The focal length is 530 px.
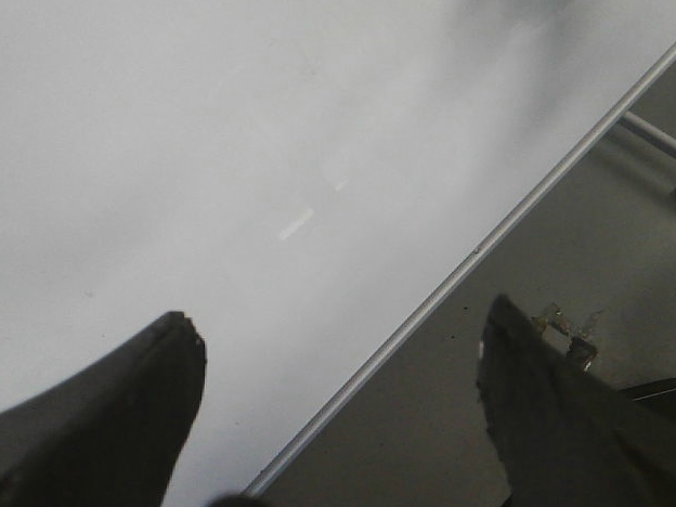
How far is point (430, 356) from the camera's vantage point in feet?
3.750

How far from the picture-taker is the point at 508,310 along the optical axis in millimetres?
110

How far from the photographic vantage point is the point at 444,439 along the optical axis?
1.086m

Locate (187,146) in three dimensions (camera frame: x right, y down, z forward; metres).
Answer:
(-0.087, -0.062, 0.309)

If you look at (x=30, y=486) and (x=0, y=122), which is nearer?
(x=30, y=486)

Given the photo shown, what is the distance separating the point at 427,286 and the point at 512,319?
1.208ft

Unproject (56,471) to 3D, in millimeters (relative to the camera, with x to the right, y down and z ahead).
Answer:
(-35, 27, 68)

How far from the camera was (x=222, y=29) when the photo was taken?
0.293 metres

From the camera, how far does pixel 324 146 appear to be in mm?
358

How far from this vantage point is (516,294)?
1154 mm

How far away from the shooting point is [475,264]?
49.1cm

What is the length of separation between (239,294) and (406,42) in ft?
0.681

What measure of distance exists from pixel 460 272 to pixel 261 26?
0.927 ft

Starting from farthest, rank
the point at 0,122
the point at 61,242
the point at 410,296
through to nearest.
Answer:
the point at 410,296 → the point at 61,242 → the point at 0,122

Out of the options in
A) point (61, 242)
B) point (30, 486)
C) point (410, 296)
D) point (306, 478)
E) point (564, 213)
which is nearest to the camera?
point (30, 486)

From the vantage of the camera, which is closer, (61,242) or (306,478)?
(61,242)

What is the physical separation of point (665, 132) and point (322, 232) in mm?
1055

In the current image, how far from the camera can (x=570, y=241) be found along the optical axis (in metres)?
1.172

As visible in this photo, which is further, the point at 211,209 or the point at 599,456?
the point at 211,209

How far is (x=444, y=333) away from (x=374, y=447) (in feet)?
0.909

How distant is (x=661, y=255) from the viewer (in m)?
1.135

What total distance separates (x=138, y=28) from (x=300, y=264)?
0.186 m

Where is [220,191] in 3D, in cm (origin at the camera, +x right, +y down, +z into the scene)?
(-7.3, -3.9, 33.1)
